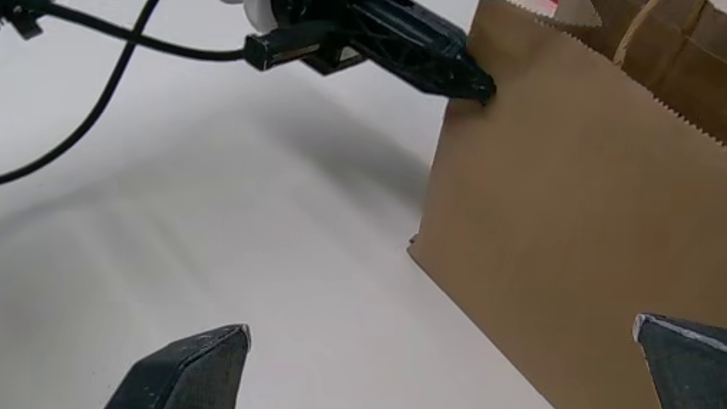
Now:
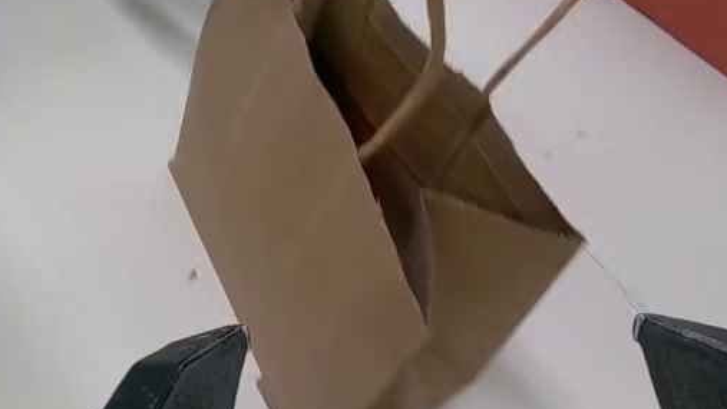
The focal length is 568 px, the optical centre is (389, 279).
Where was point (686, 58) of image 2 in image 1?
out of view
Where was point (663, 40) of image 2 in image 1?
out of view
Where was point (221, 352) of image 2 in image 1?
on the gripper
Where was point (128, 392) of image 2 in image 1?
on the gripper
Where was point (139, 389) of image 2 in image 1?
on the gripper
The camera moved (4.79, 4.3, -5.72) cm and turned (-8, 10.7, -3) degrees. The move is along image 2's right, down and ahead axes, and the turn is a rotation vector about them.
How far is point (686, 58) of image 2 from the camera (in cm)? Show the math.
Same point in image 1: out of view, so can't triangulate
Estimated depth ~ 56.7 cm
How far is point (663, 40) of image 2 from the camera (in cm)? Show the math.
Same point in image 1: out of view, so can't triangulate
Estimated depth ~ 57.5 cm
